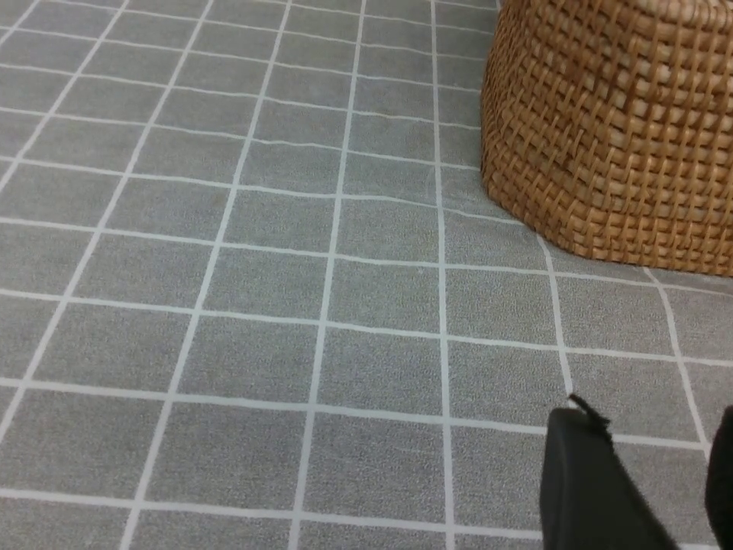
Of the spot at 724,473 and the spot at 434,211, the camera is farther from the spot at 434,211.
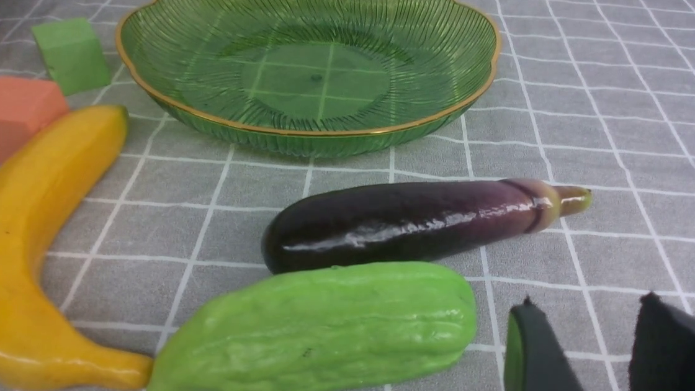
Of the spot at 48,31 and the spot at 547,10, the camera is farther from the spot at 547,10.
